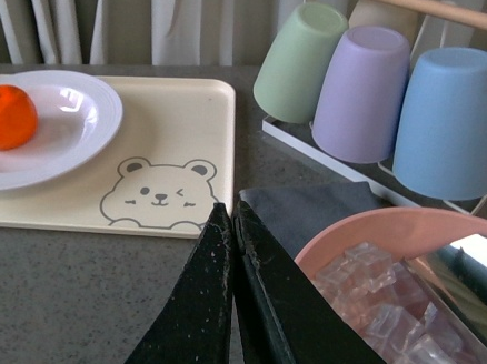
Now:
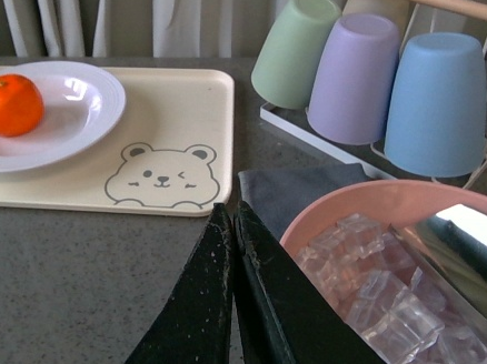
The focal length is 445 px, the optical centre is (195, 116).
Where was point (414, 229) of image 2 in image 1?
[426, 259]
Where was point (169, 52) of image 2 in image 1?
[168, 60]
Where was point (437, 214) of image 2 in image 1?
[451, 244]
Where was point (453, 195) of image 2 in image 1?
[468, 225]
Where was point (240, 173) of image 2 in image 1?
[242, 191]
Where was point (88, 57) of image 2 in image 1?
[85, 65]
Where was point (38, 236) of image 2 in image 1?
[29, 259]
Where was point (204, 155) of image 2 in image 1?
[203, 171]
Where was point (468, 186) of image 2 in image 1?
[480, 207]
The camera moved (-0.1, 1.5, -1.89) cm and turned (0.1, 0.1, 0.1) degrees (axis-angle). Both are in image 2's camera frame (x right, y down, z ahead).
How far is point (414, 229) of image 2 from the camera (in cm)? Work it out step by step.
Same point in image 1: (426, 259)
Lens distortion: small
With the camera's turn undone = (426, 259) rotated by (-0.1, -0.1, -0.1) degrees = (425, 259)
Shift in y = 259 − 229 = 30 px
Pixels from centre = 259 − 116 = 143 px
Depth = (focal length × move down − pixels from centre × move ahead) ÷ shift = (445 × 1.5 − 143 × (-1.89)) ÷ 30 = (667.5 − (-270.27)) ÷ 30 = 937.77 ÷ 30 = 31.3 cm
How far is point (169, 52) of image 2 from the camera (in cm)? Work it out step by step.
Same point in image 1: (168, 60)
Lens distortion: small
With the camera's turn undone = (168, 60) rotated by (-0.1, -0.1, -0.1) degrees = (167, 61)
Shift in y = 61 − 52 = 9 px, too small to triangulate
Depth by eye ≈ 68.2 cm
